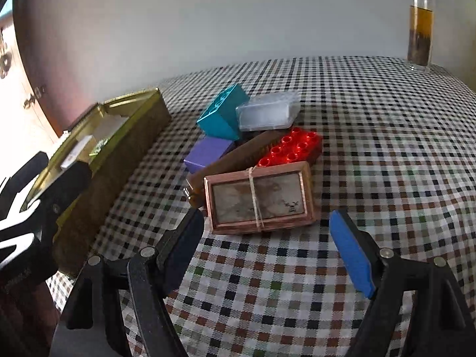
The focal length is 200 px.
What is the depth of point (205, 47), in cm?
41.7
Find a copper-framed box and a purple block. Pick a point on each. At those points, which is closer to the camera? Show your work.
Copper-framed box: pixel (282, 189), depth ≈ 12.8 cm
Purple block: pixel (209, 149), depth ≈ 18.6 cm
Depths: 12.8 < 18.6
Closer to the camera: copper-framed box
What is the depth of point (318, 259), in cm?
11.7
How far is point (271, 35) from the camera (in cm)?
38.6
